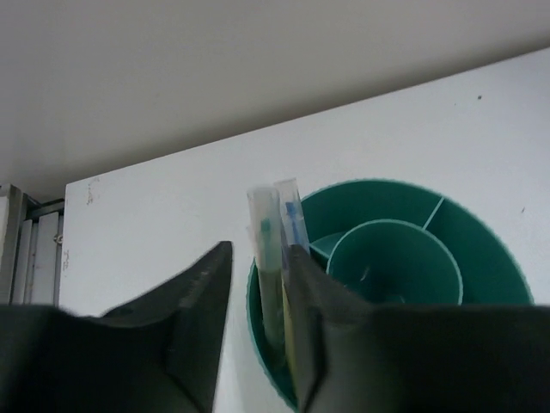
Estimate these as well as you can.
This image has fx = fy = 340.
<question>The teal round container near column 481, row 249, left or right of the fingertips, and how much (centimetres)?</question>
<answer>13.0 right</answer>
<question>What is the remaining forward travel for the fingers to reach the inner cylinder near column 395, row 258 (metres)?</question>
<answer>0.023</answer>
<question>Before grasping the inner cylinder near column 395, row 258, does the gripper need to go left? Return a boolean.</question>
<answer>False</answer>
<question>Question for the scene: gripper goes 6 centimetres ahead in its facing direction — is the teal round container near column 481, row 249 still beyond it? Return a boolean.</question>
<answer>False</answer>
